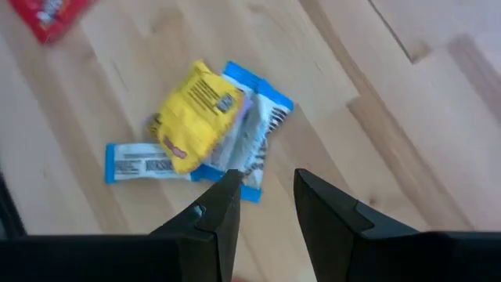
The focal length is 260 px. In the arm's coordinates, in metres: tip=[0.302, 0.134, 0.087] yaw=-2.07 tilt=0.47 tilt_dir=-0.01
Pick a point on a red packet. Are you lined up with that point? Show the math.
Red packet: pixel (49, 16)
Where the gripper would land: (290, 169)
Gap right in the image ≈ -0.222 m
Gap up in the image ≈ 0.141 m
Image right, in the arm's axes = (cos(yaw), sin(yaw)) = (cos(-2.07), sin(-2.07)) = (-0.479, -0.878)
Image up, in the arm's axes = (-sin(yaw), cos(yaw)) = (0.878, -0.479)
Move = gap right × image right + gap up × image up = -0.222 × (-0.479, -0.878) + 0.141 × (0.878, -0.479) = (0.230, 0.127) m
Goal = tip + move = (0.302, 0.134) + (0.230, 0.127) = (0.532, 0.261) m
Length of the move = √(0.230² + 0.127²) = 0.263 m
Lined up (within 0.02 m)? 0.263 ≥ 0.02, so no
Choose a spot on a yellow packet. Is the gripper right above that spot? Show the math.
Yellow packet: pixel (193, 120)
Where the gripper would land: (290, 169)
Gap right in the image ≈ -0.066 m
Gap up in the image ≈ 0.035 m
Image right, in the arm's axes = (cos(yaw), sin(yaw)) = (cos(-2.07), sin(-2.07)) = (-0.479, -0.878)
Image up, in the arm's axes = (-sin(yaw), cos(yaw)) = (0.878, -0.479)
Move = gap right × image right + gap up × image up = -0.066 × (-0.479, -0.878) + 0.035 × (0.878, -0.479) = (0.062, 0.041) m
Goal = tip + move = (0.302, 0.134) + (0.062, 0.041) = (0.364, 0.175) m
Length of the move = √(0.062² + 0.041²) = 0.074 m
Lined up (within 0.02 m)? 0.074 ≥ 0.02, so no
